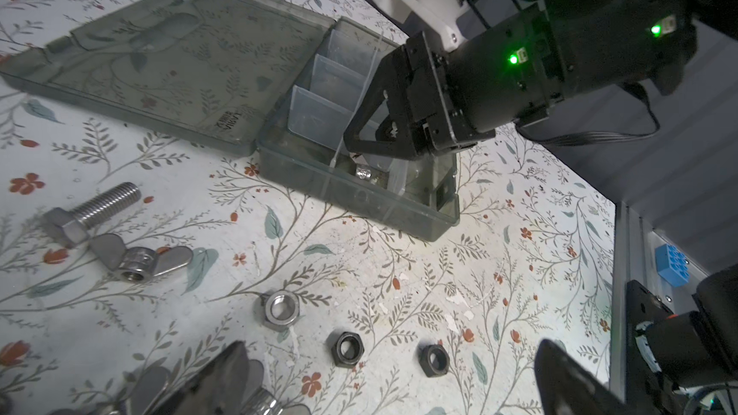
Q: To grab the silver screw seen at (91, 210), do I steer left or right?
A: Left.
